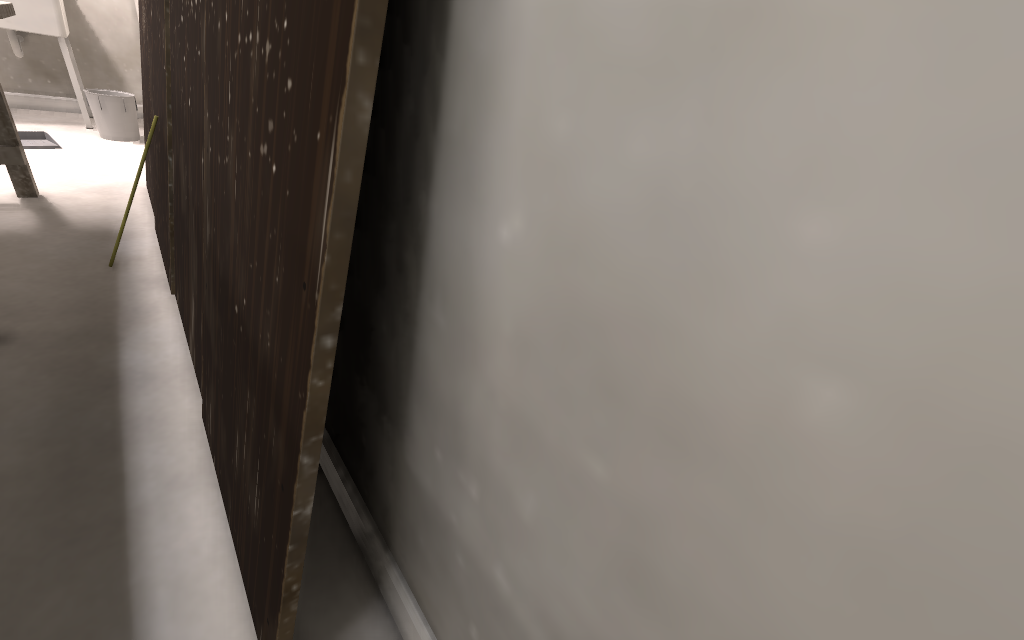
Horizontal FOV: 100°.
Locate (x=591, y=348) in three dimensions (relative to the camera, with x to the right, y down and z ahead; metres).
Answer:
(0.051, 0.018, 0.276)

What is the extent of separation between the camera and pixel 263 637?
0.608 metres

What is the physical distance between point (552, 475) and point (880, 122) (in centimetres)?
27.9

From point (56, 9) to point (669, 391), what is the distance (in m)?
4.072

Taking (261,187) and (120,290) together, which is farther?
(120,290)

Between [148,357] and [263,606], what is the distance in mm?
850

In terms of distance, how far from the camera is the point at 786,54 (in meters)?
0.168

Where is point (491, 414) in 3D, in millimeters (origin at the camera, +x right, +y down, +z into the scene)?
(-18, 84, 383)

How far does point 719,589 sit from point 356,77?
0.388 meters

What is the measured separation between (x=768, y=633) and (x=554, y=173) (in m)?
0.277

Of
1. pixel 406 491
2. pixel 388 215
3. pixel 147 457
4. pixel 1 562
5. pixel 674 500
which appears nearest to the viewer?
pixel 674 500

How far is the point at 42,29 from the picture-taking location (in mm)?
2551

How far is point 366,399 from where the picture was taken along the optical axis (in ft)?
2.127

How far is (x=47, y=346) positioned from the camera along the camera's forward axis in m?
1.088

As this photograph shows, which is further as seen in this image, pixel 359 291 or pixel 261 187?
pixel 359 291

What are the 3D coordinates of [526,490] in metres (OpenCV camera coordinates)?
(0.012, 0.143, 0.362)

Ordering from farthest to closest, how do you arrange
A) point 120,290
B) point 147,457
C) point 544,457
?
1. point 120,290
2. point 147,457
3. point 544,457

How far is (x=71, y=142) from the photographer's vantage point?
2558 millimetres

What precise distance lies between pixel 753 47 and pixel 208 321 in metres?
0.945

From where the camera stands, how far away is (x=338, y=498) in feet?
2.799

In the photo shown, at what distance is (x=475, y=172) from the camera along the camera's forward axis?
0.337 m

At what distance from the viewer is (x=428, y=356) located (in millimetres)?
459

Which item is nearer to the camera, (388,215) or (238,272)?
(388,215)
